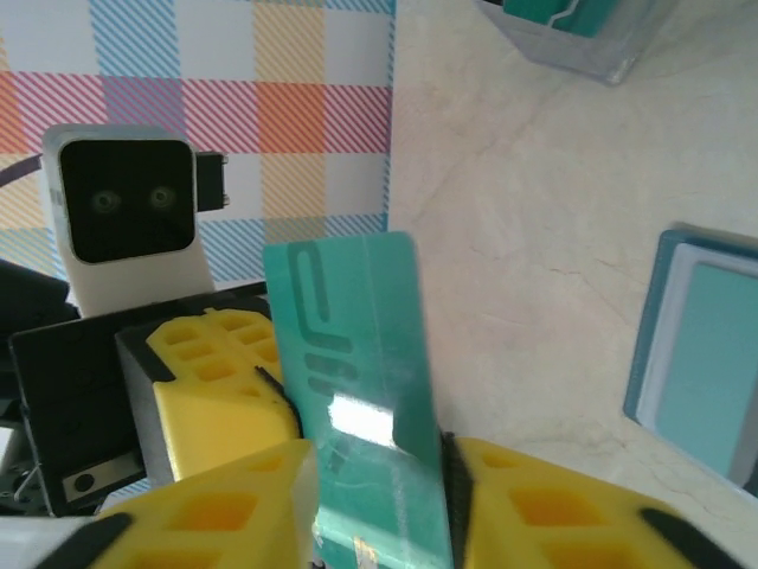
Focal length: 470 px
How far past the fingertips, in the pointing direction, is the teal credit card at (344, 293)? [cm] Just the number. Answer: 1.2
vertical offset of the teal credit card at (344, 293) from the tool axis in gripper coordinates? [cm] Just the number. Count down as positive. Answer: -3.2
